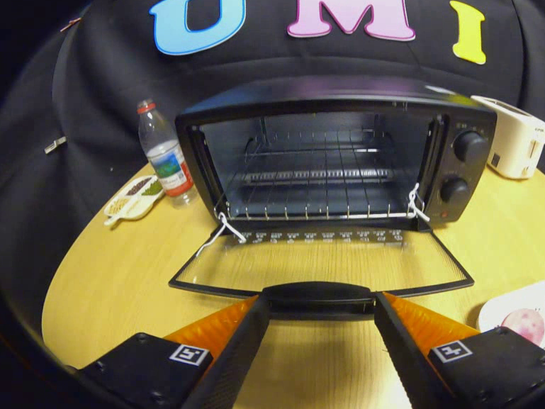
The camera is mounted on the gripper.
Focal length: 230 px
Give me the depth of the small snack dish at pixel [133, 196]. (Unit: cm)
49.5 cm.
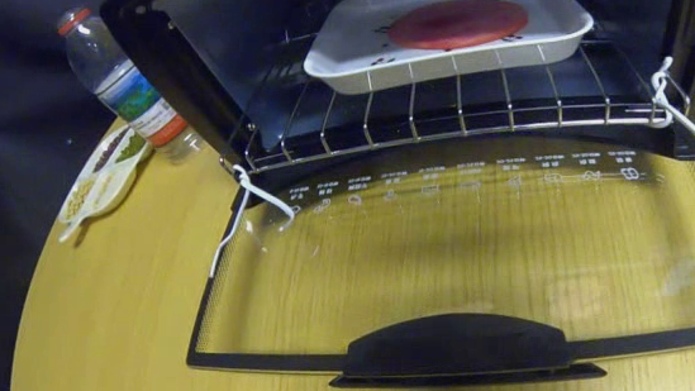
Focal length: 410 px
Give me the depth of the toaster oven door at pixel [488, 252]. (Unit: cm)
19.7 cm.
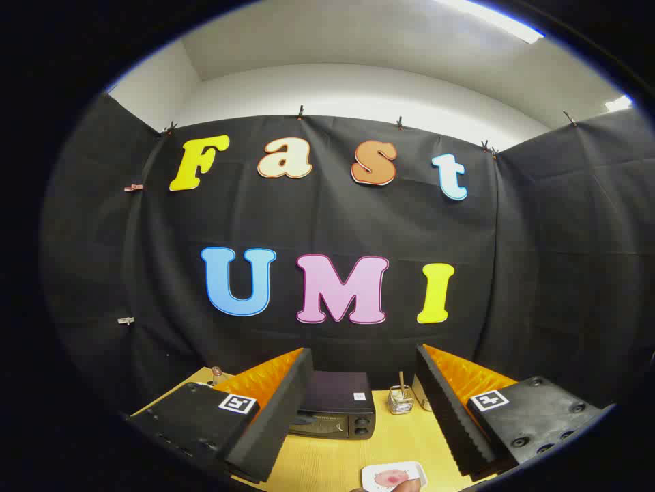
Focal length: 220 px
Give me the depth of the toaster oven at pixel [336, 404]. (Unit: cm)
47.1 cm.
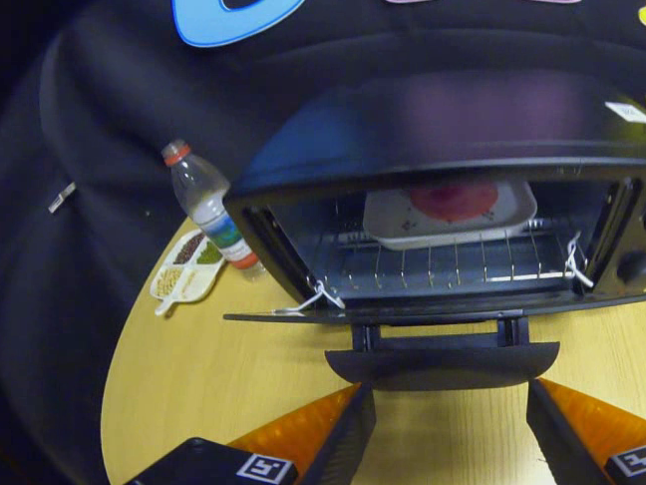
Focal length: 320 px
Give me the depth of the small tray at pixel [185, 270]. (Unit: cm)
51.3 cm.
